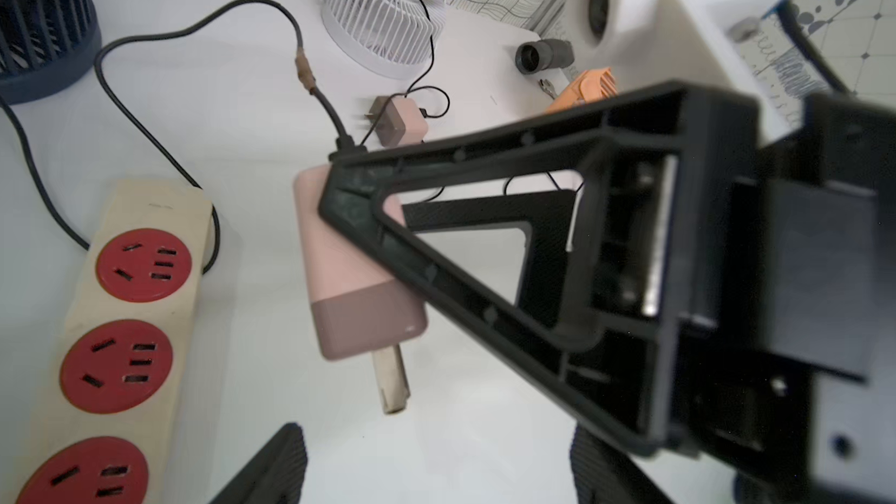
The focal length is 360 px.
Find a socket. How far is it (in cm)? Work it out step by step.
Location: (116, 368)
Opposite edges: (96, 327), (135, 405)
Apparent size = √((135 - 96)² + (405 - 327)²) = 87 px
Actual size ≈ 3.5 cm
Distance = focal length · actual size / apparent size = 360 · 3.5 / 87 = 14.5 cm
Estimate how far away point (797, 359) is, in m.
0.065
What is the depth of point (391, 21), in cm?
35.8
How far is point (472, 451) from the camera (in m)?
0.245
